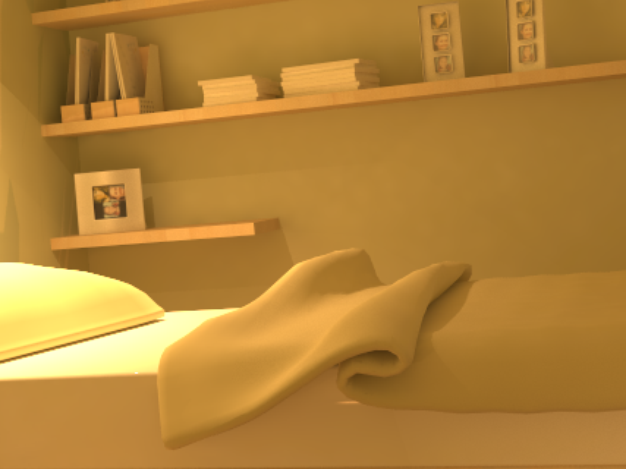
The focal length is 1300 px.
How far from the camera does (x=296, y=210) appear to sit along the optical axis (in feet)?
15.1

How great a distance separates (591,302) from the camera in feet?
8.59

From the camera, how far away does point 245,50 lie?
4.61m

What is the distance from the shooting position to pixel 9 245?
167 inches

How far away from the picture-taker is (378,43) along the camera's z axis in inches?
177

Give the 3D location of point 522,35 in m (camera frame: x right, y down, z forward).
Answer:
(0.66, -0.63, 4.17)

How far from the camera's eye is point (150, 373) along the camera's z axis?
7.96 ft

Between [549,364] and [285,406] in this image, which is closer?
[549,364]

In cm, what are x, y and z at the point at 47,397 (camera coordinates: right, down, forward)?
(-51, 31, 248)

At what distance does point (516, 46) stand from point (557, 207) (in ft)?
1.84

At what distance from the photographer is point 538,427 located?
7.39 ft

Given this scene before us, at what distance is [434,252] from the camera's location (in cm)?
449

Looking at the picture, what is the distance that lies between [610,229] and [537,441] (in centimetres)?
220

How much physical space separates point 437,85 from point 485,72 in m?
0.32

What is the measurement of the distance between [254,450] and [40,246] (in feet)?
7.38

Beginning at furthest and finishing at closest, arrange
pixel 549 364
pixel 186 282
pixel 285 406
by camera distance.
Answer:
1. pixel 186 282
2. pixel 285 406
3. pixel 549 364

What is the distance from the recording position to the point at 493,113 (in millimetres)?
4406

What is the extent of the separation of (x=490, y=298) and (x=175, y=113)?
1.83m

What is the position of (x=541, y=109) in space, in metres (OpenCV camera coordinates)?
(0.75, -0.42, 4.37)

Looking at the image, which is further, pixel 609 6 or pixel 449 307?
pixel 609 6

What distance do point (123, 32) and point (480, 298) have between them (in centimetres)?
232

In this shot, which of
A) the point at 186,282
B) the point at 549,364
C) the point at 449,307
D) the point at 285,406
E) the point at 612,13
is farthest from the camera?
the point at 186,282
